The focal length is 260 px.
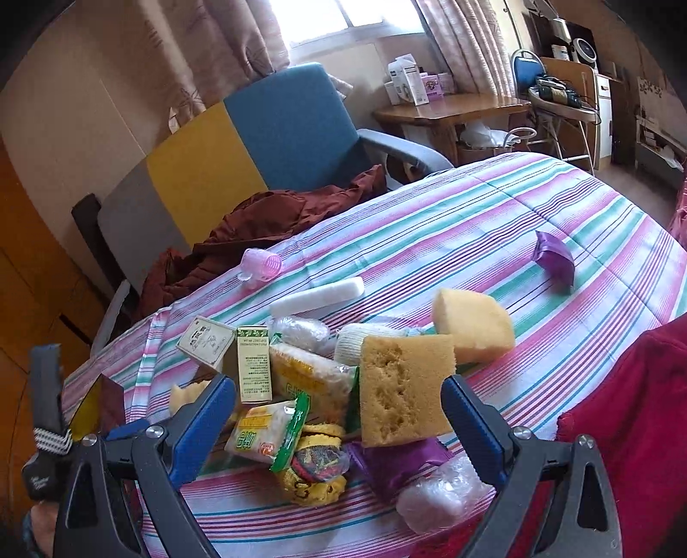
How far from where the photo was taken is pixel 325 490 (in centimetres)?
13.9

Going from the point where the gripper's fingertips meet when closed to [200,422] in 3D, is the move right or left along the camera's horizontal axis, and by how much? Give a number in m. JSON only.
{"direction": "left", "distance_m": 0.050}

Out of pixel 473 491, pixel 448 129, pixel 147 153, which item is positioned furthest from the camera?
pixel 147 153

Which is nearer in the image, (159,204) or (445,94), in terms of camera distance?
(159,204)

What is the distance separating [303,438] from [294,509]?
7.0cm

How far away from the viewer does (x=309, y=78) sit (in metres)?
0.685

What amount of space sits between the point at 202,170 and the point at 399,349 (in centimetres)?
93.8

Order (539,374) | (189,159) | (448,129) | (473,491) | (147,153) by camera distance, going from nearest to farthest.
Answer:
(473,491)
(539,374)
(448,129)
(189,159)
(147,153)

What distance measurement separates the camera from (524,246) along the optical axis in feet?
0.834

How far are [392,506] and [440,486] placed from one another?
0.175 ft

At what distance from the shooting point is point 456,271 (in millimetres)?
272

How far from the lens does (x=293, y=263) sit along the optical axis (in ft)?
1.284

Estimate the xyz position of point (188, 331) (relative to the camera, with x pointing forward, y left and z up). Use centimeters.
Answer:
(29.3, 18.8, -3.9)

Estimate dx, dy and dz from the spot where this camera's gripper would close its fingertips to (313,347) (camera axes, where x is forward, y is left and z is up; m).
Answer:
(0.122, 0.024, -0.009)

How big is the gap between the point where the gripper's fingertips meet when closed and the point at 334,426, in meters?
0.080

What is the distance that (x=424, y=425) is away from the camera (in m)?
0.134

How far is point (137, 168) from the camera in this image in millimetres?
717

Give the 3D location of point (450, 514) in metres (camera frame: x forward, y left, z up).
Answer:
(0.104, -0.065, -0.124)

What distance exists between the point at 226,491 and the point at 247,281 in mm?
284

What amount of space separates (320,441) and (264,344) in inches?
4.30

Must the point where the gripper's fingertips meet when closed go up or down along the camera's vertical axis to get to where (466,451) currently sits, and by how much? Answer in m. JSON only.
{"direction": "down", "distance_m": 0.020}

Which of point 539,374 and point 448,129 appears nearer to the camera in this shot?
point 539,374

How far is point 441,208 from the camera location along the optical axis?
35.6 centimetres

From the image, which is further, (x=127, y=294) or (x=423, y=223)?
(x=127, y=294)

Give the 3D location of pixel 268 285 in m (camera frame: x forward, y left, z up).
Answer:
(0.379, 0.101, 0.021)

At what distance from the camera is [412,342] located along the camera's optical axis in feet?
0.526

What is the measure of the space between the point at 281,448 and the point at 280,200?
49.7cm
